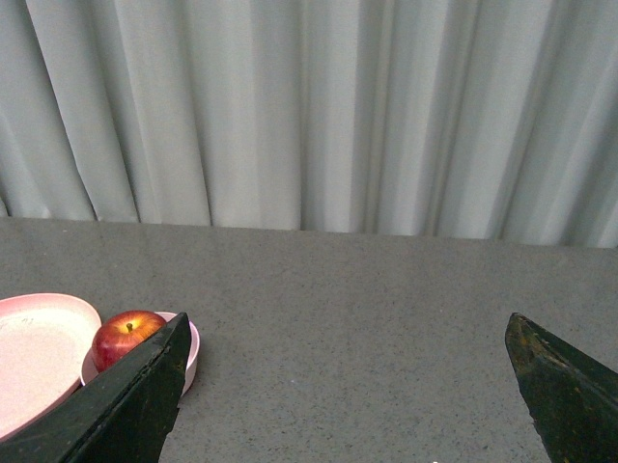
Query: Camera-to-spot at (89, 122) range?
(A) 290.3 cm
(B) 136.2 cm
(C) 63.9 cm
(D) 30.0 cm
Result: C
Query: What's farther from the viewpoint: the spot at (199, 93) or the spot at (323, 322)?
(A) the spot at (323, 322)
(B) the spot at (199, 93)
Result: B
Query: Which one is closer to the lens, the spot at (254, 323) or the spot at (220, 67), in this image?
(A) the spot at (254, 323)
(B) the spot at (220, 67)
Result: A
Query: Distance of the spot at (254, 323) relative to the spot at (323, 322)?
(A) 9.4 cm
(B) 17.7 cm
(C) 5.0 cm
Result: A
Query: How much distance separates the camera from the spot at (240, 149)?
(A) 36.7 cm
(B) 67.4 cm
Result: B
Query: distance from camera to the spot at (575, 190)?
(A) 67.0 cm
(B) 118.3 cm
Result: A
